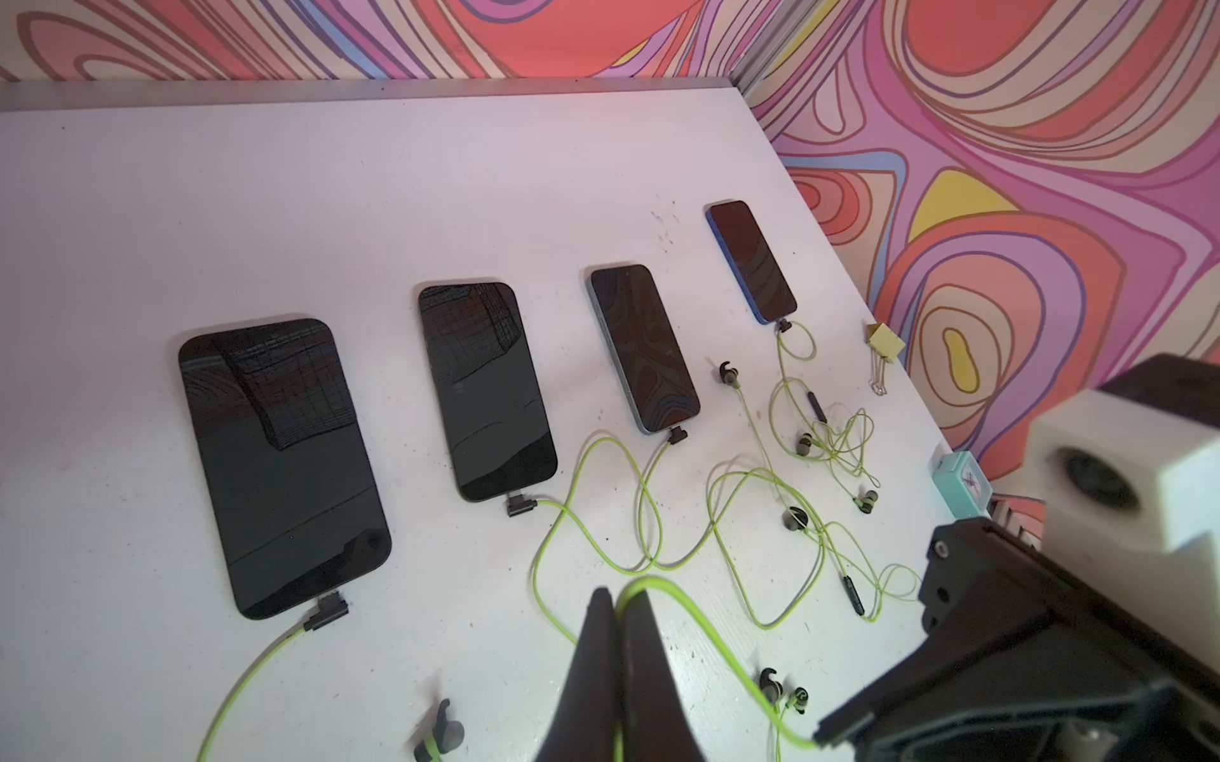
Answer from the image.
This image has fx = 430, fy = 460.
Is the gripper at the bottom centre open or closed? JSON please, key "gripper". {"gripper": "closed"}
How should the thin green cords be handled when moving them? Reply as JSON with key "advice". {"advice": "Lift gently and untangle the loops slowly, without yanking on the plugged-in ends."}
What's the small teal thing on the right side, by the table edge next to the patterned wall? It looks like a small square teal clock.
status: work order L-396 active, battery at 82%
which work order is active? Work order L-396
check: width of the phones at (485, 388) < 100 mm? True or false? true
